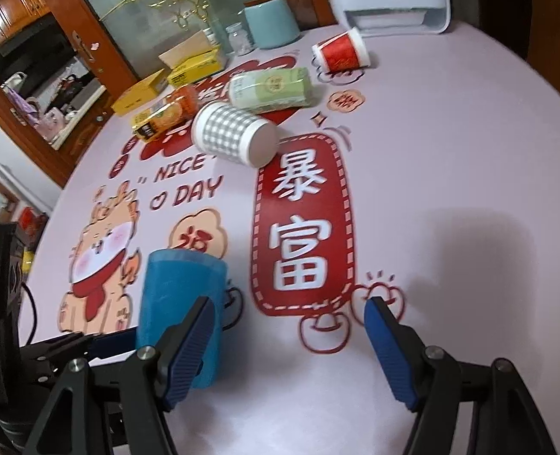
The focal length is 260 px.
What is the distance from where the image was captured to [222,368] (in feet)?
0.627

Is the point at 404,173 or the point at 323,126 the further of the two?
the point at 323,126

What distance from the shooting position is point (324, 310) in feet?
0.632

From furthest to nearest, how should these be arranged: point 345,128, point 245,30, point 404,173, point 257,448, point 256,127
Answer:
point 245,30, point 345,128, point 256,127, point 404,173, point 257,448

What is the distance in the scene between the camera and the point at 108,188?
16.60 inches

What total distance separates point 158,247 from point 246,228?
0.117 m

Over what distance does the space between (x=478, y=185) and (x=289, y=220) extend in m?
0.193

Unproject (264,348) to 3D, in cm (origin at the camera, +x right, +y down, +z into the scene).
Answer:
(-1.3, 9.6, 19.1)

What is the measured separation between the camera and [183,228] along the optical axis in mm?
288

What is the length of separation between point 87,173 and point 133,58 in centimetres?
42.6

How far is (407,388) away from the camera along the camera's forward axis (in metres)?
0.065

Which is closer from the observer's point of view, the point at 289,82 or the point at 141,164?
the point at 289,82

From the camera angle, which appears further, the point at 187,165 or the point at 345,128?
the point at 187,165

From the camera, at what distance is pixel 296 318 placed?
19.6cm

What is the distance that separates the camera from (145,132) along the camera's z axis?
0.411 metres

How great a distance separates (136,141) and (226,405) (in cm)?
52.5

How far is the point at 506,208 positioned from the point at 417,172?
100 mm

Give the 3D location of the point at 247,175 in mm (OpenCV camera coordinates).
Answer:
(-38, -61, 298)

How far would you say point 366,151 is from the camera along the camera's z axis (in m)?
0.261

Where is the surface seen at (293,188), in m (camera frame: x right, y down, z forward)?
(0.014, -0.040, 0.265)

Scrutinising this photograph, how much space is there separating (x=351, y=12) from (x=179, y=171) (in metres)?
0.460

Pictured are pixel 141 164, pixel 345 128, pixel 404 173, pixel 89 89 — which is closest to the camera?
pixel 404 173

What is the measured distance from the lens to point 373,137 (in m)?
0.269
